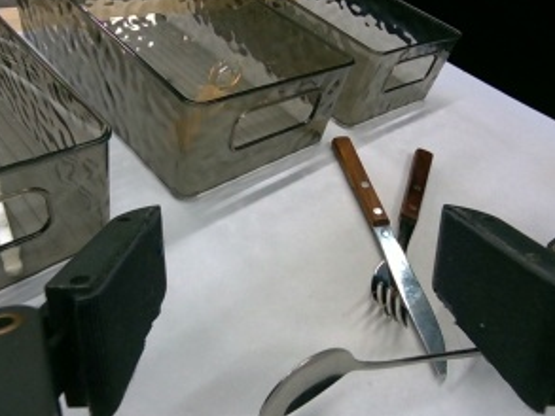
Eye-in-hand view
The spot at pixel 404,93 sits 414 mm from the camera.
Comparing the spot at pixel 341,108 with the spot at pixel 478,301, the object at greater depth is the spot at pixel 341,108.
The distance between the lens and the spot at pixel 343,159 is 334 mm.
